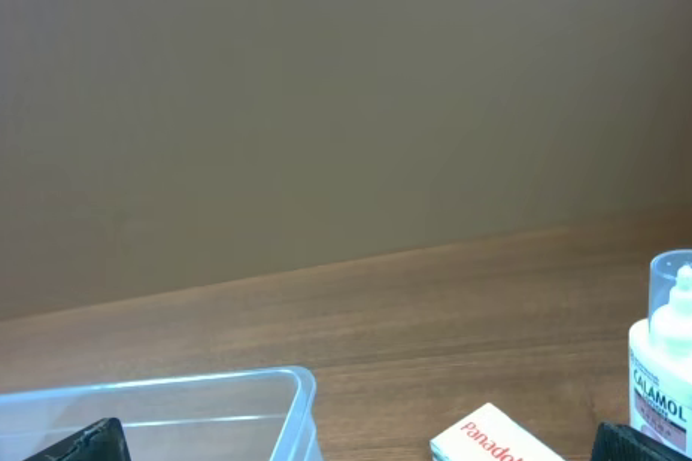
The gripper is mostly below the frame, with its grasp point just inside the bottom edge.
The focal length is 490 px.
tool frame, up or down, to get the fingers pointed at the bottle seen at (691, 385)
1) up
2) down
2

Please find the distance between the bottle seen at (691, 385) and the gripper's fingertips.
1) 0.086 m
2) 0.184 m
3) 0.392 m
2

